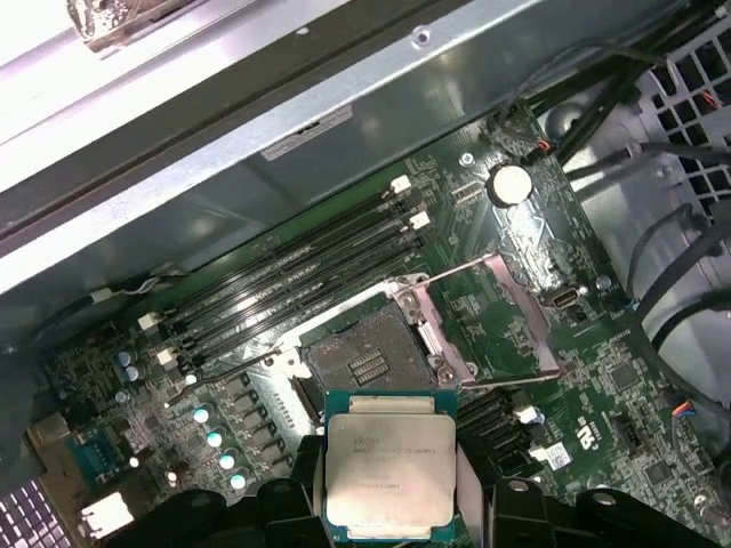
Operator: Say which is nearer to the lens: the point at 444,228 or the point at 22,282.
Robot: point at 22,282
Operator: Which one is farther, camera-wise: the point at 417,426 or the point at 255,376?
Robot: point at 255,376
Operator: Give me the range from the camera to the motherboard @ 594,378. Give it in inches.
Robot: 10.0
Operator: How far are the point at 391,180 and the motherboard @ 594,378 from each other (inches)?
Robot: 6.3
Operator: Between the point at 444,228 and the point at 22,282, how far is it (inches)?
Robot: 7.7
